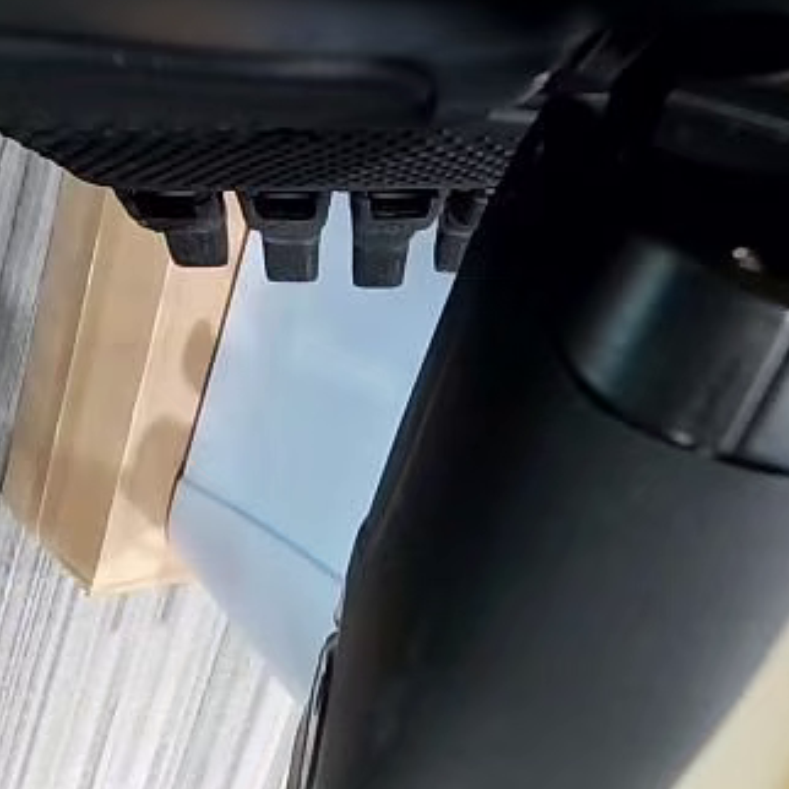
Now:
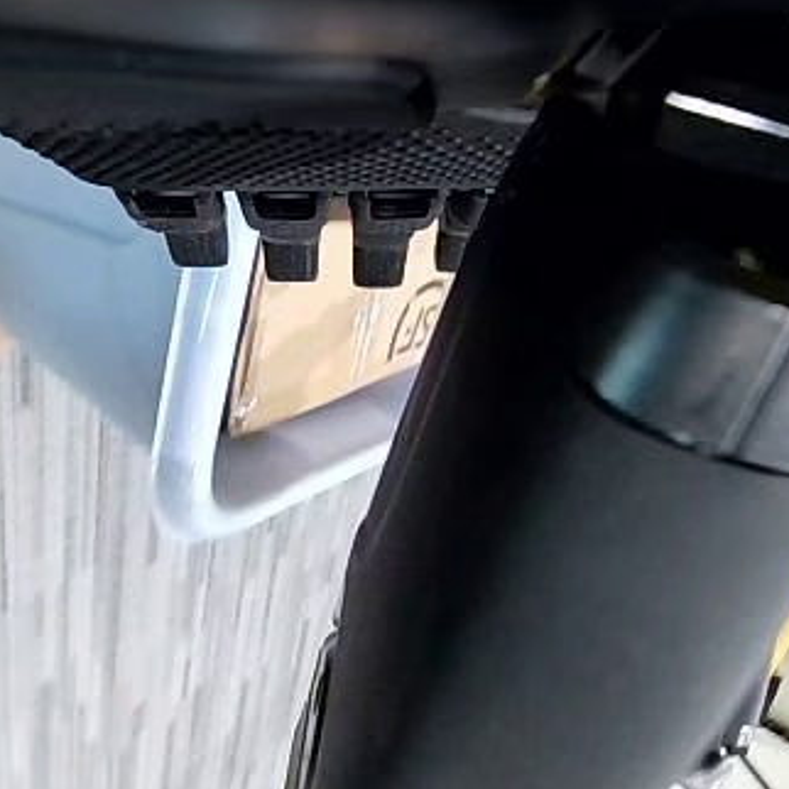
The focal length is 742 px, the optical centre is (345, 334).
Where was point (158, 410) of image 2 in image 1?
hidden
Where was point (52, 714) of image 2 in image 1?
out of view
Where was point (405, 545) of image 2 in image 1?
on the gripper
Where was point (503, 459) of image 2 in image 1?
on the gripper
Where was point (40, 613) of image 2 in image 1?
out of view
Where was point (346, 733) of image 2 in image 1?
on the gripper
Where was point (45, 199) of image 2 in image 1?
[310, 488]
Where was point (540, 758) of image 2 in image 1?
on the gripper
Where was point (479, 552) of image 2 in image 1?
on the gripper
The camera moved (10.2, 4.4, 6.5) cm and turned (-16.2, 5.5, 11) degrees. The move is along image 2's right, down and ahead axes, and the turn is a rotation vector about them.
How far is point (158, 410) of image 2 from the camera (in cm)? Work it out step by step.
In image 1: hidden, so can't triangulate
Depth: about 35.5 cm
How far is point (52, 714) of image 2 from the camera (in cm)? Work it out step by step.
In image 1: out of view, so can't triangulate
Depth: about 103.5 cm
